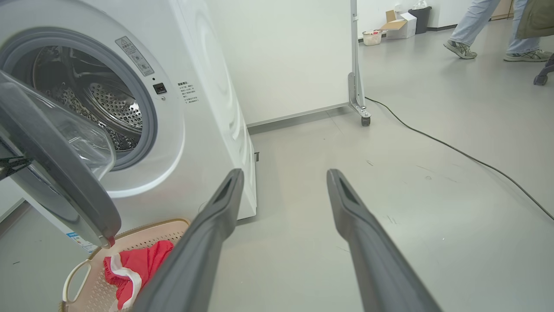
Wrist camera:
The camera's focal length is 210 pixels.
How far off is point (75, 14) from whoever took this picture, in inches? 12.5 in.
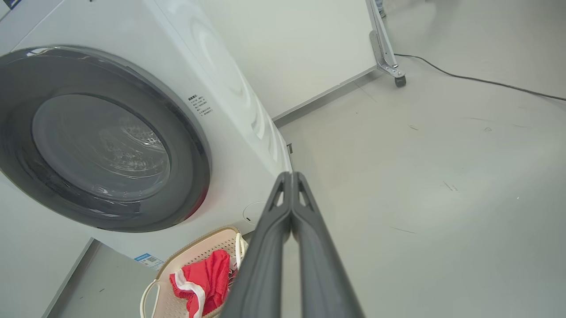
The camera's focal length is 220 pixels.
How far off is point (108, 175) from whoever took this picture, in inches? 21.0 in.
